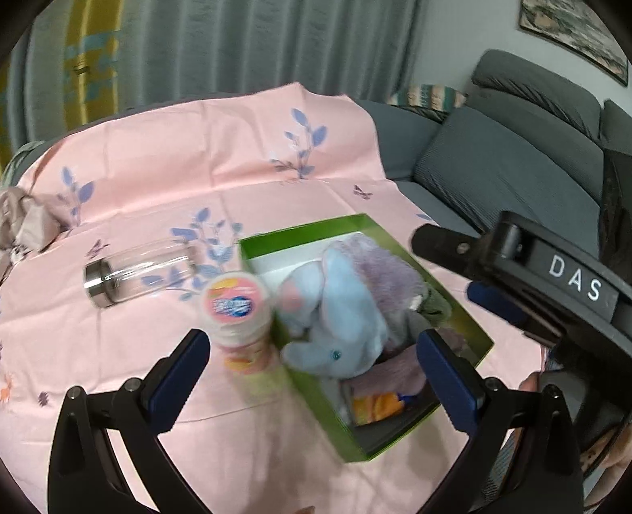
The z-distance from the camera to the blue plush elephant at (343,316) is 16.4 cm.
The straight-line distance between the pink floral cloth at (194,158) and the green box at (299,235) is 34.0 cm.
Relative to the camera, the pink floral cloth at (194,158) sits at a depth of 47.0 cm.
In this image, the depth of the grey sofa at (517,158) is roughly 50.5 cm.
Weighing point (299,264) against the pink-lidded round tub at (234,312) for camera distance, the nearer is the pink-lidded round tub at (234,312).
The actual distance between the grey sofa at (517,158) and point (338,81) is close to 86.3 cm.
